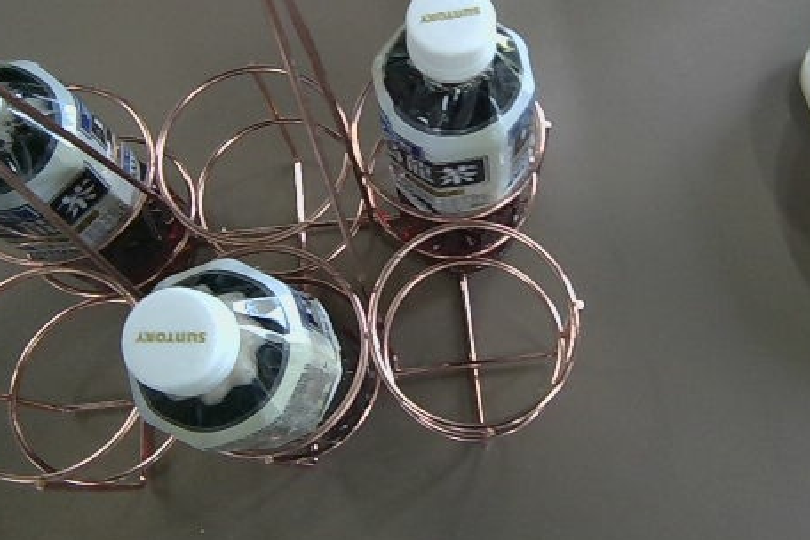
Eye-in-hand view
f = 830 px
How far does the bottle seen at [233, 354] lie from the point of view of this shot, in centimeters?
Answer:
about 25.0 centimeters
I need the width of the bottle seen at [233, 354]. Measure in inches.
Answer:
about 2.3 inches
